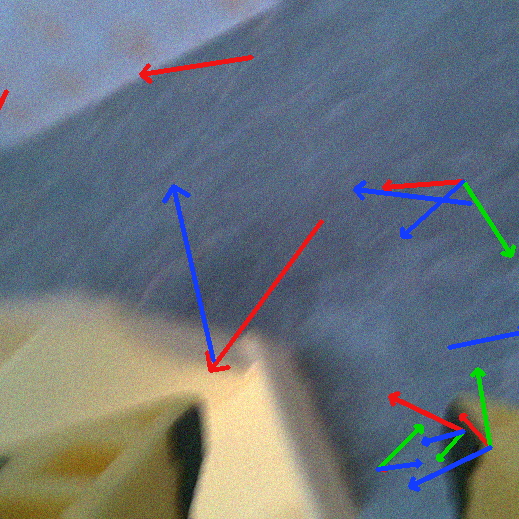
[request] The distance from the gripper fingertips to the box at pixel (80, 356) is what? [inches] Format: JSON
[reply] {"answer_in": 5.4}
